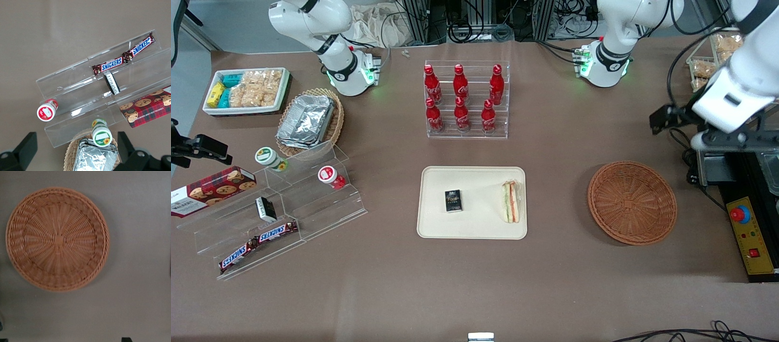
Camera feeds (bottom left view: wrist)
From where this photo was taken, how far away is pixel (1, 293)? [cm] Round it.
Estimated at 64 centimeters.

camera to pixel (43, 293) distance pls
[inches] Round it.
Approximately 25 inches.

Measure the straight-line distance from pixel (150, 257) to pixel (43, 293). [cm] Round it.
36 centimeters

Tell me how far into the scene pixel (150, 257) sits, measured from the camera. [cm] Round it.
60 centimeters or so.

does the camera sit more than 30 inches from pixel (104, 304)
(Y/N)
N.

